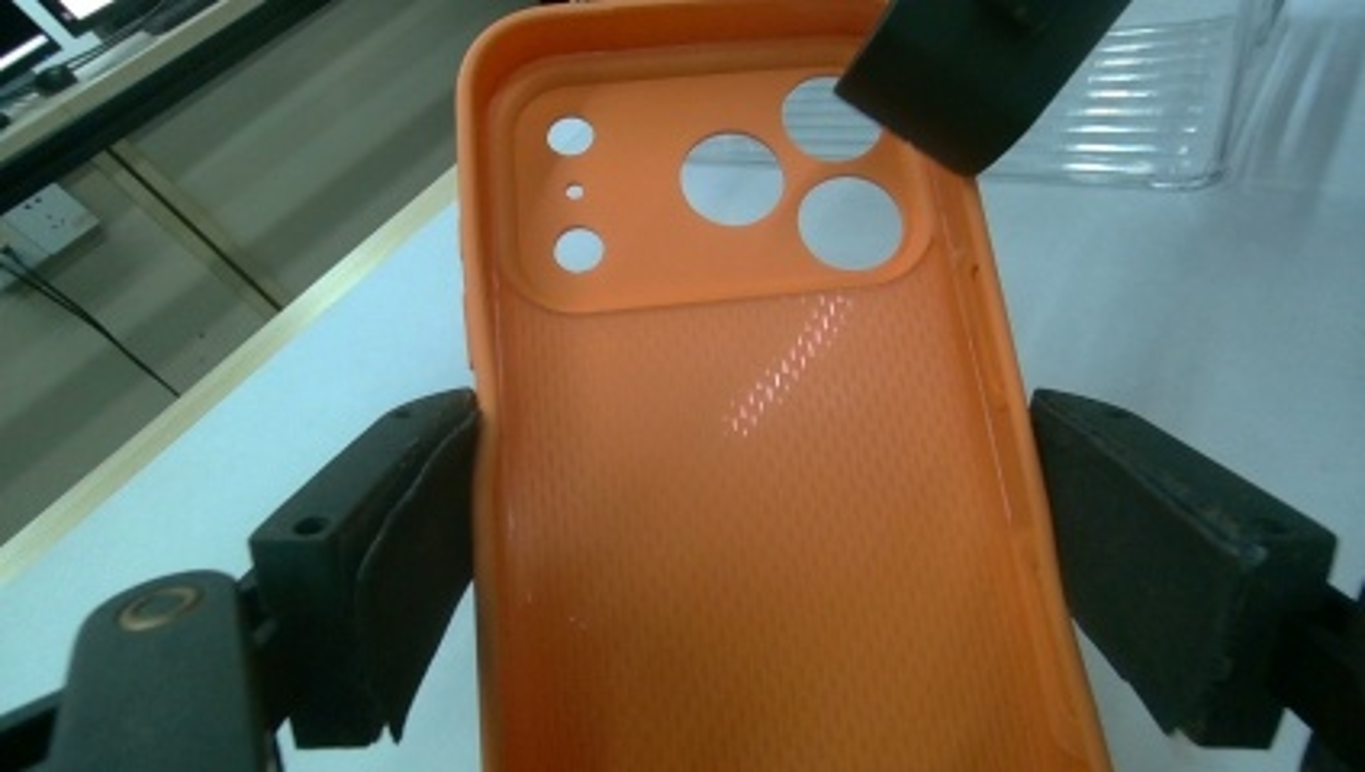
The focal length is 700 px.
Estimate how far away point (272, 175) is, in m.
1.284
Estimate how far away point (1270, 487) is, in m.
0.143
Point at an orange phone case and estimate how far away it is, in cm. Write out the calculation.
Pixel: (771, 590)
Edges: (484, 402), (1018, 379)
Size in the image = sqrt((1018 - 484)**2 + (402 - 379)**2) = 534 px
Real size ~ 6.6 cm
Depth = focal length * real size / size in the image = 700 * 6.6 / 534 = 8.7 cm
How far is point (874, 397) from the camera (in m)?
0.091
